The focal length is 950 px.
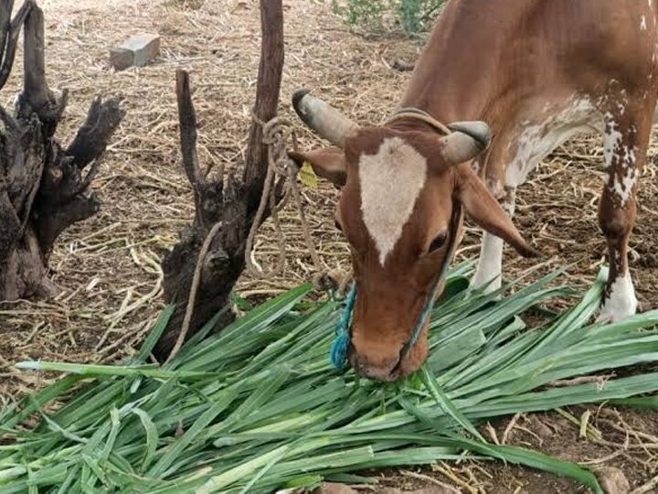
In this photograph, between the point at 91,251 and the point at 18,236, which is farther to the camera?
the point at 91,251

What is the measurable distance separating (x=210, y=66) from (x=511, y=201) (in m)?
3.87

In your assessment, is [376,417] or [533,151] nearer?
[376,417]

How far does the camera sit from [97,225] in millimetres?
4602

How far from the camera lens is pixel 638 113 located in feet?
11.8

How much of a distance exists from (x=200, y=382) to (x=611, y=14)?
1.99m

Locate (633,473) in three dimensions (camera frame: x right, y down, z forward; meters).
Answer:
(0.93, 0.69, 2.90)

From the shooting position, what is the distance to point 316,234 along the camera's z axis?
15.1 feet

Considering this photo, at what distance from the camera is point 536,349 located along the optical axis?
3197mm

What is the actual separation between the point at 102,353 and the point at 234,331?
0.53m

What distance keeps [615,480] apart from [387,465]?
667 millimetres

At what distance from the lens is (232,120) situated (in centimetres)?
600

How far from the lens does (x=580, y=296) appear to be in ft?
12.3

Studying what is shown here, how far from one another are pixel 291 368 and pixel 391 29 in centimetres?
577

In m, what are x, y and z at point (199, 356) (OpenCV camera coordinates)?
(-0.43, 0.36, 3.17)

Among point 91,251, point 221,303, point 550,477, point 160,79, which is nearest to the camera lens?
point 550,477

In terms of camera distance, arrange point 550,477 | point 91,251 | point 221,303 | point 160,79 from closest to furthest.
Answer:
point 550,477 < point 221,303 < point 91,251 < point 160,79

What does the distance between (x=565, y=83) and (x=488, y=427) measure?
137cm

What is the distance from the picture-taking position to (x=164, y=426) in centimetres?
282

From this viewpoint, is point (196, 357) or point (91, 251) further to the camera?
point (91, 251)

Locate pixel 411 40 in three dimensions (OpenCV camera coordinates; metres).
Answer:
(0.69, -1.72, 7.96)

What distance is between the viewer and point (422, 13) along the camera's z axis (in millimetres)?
8297

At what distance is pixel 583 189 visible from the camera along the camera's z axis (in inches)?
201
